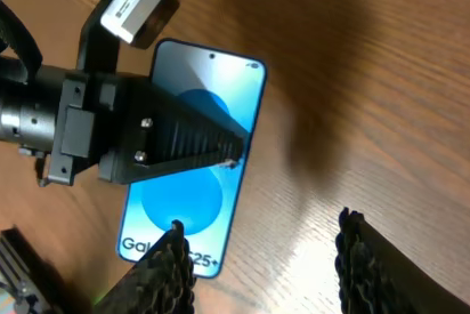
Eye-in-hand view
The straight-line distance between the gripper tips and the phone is 6.3 inches.
